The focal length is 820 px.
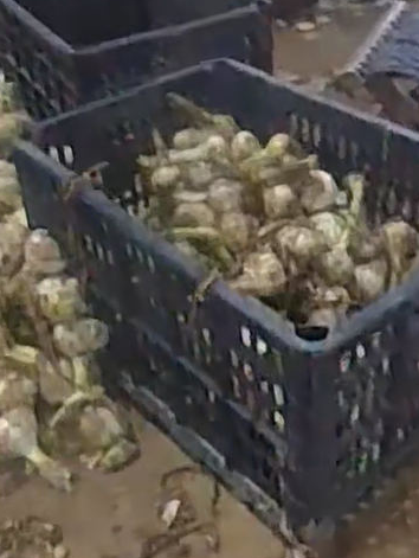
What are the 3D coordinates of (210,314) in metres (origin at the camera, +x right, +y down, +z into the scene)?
(0.001, 0.030, 0.712)

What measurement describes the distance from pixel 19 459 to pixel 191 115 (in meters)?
0.413

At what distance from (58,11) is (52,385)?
0.814 meters

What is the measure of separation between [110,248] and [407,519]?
0.364 m

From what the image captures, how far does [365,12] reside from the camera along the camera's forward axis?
160.9 cm

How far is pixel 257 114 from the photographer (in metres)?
0.910

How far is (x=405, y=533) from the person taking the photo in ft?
2.314

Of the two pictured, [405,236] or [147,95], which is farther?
[147,95]

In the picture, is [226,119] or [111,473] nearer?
[111,473]

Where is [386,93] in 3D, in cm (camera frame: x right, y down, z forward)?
(23.8, -25.0, 108.1)

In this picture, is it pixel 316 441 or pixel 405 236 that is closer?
pixel 316 441

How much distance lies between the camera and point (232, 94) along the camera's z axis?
901 millimetres

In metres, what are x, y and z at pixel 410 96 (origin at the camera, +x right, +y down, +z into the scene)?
(0.269, -0.244, 1.076)

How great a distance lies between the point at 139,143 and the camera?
0.937 metres

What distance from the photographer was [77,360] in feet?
2.691

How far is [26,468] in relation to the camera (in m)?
0.768

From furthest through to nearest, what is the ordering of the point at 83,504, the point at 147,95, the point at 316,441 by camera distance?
the point at 147,95 > the point at 83,504 > the point at 316,441

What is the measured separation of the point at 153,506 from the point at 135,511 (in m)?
0.016

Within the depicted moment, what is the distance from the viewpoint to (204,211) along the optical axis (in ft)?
2.597

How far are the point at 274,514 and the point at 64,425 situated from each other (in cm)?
22.4

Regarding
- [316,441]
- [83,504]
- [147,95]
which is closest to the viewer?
[316,441]

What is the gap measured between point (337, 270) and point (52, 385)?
0.985 ft

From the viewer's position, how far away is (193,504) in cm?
73.4
